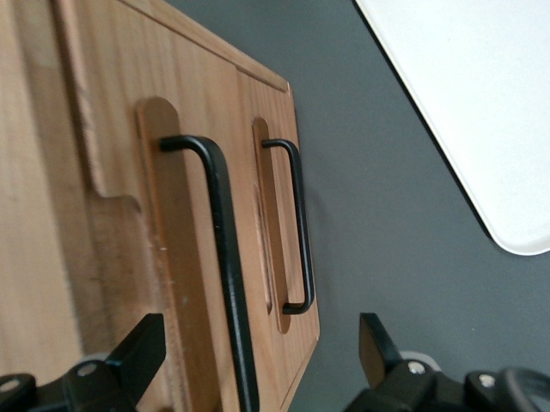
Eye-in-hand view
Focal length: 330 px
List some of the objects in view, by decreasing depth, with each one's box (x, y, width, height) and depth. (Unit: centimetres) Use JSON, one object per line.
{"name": "white tray", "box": [356, 0, 194, 255], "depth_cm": 34.6}
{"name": "wooden cabinet", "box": [0, 0, 319, 412], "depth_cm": 14.2}

